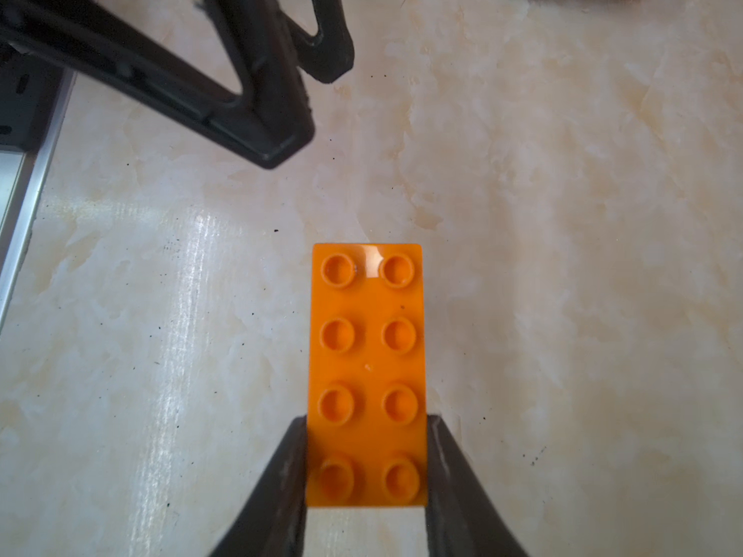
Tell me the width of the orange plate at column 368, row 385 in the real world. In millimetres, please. To fit around the orange plate at column 368, row 385, the fingers should spread 30 mm.
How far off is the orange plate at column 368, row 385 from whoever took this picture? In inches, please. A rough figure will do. The orange plate at column 368, row 385 is at a depth of 3 in.
